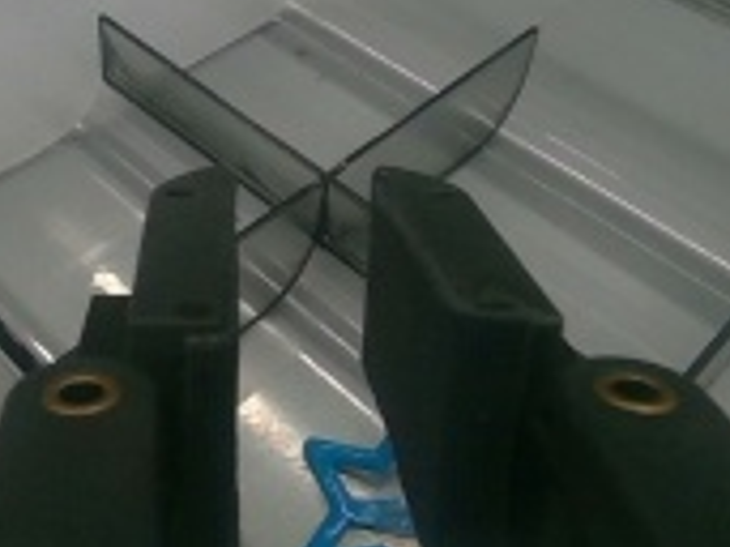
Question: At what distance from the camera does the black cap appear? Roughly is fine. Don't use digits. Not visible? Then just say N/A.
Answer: N/A

Question: Locate the blue star with one point. Not visible? Then just say N/A.
Answer: (360, 519)

